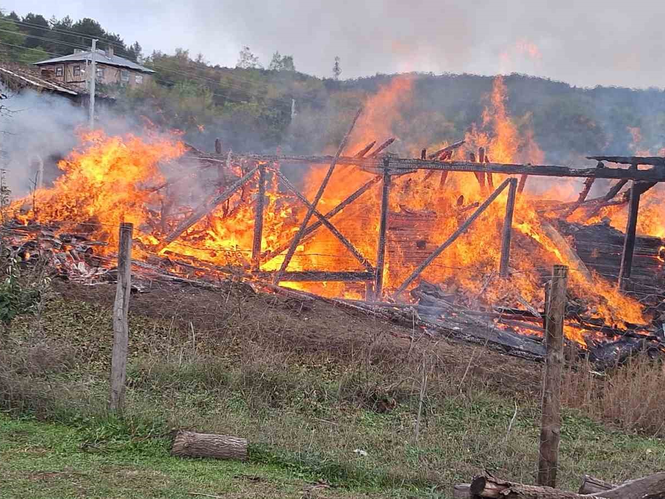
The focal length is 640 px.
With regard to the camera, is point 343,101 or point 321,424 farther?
point 343,101

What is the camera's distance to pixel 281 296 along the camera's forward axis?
13.1m

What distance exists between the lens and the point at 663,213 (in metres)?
17.3

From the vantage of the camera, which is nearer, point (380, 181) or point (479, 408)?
point (479, 408)

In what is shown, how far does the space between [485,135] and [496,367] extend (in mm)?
22832

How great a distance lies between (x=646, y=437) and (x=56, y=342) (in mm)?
7399

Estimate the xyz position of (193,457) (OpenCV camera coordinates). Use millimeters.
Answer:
(-1249, 1872, 5894)

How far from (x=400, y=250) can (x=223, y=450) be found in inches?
454

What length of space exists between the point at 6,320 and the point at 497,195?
10.9 m

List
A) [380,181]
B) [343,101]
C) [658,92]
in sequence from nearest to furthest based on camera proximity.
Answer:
[380,181], [658,92], [343,101]

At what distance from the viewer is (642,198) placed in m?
18.5

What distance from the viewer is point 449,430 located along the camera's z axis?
287 inches

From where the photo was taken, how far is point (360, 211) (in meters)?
17.5

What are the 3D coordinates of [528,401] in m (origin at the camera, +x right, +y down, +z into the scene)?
(2.66, 2.07, 8.62)

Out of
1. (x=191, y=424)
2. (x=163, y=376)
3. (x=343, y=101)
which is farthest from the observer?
(x=343, y=101)

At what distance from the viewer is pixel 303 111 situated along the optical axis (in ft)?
139

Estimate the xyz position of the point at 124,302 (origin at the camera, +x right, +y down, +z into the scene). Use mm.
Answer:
(-2029, 519, 6469)

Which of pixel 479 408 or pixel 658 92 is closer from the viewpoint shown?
pixel 479 408

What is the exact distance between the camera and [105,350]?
896 centimetres

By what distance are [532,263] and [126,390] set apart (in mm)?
11238

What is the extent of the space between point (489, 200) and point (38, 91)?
43.2ft

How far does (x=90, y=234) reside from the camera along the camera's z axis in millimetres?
15548

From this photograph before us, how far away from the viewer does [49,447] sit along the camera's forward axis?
19.2 feet
